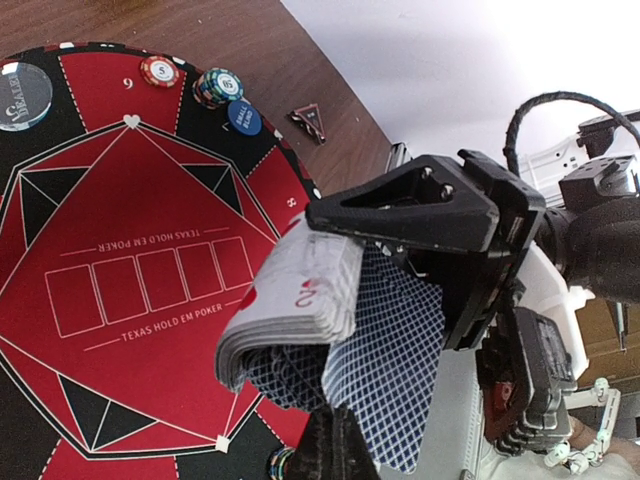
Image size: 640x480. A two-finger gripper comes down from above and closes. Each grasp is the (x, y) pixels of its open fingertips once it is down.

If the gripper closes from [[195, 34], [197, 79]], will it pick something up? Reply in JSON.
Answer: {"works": false, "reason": "finger_hits_object"}

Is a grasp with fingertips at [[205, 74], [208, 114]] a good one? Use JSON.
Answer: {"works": true}

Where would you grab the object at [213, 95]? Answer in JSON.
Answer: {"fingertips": [[190, 74], [233, 115]]}

